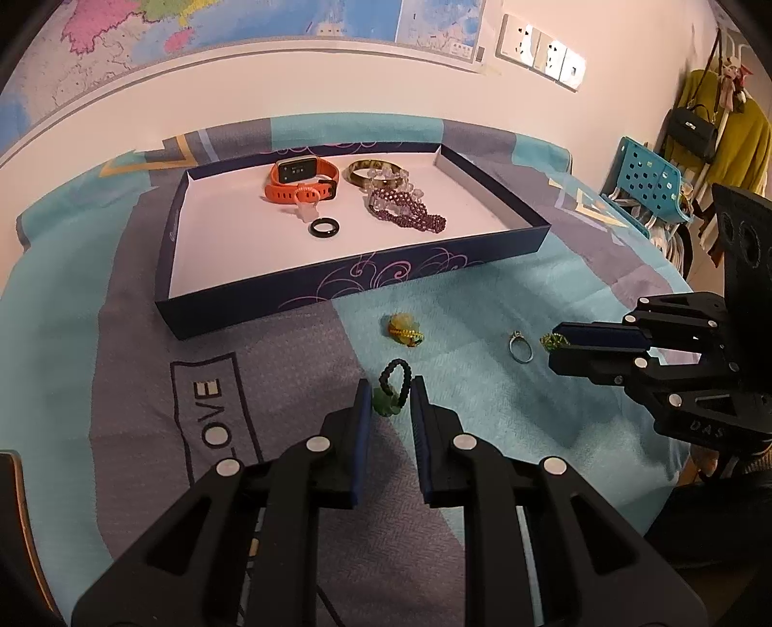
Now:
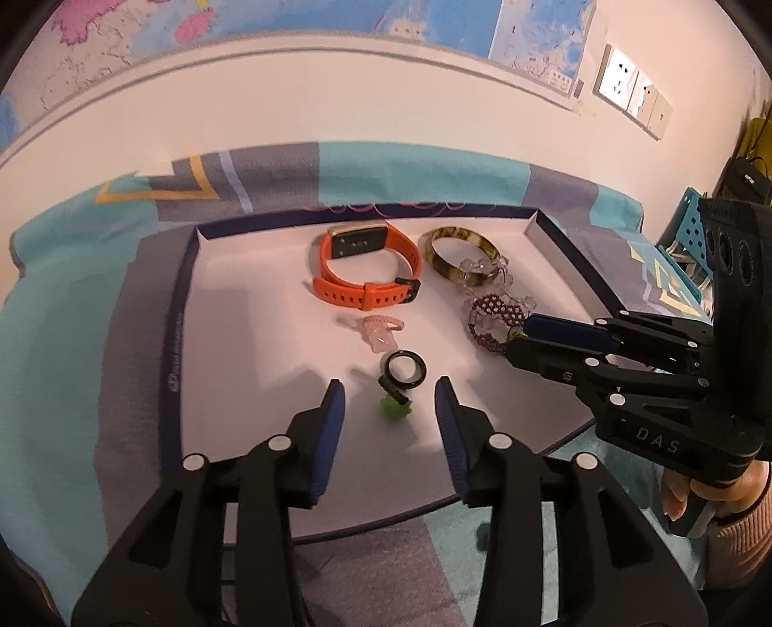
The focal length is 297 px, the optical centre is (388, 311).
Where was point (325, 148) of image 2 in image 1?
[275, 121]
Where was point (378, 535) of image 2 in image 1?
[300, 318]
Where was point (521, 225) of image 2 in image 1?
[430, 158]
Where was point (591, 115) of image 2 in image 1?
[497, 75]
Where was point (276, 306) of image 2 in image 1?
[241, 208]
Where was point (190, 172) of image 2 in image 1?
[177, 146]
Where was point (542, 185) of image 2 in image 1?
[457, 135]
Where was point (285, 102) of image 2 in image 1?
[245, 91]
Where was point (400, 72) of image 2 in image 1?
[327, 61]
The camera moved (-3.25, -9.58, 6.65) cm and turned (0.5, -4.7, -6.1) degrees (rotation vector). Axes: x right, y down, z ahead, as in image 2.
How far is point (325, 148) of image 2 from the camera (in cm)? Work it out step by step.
Same point in image 1: (275, 121)
Lens distortion: too large to triangulate
Depth by eye ≈ 23.8 cm
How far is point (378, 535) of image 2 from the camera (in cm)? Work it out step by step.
Same point in image 1: (300, 318)
Lens distortion: too large to triangulate
Depth by eye ≈ 10.2 cm
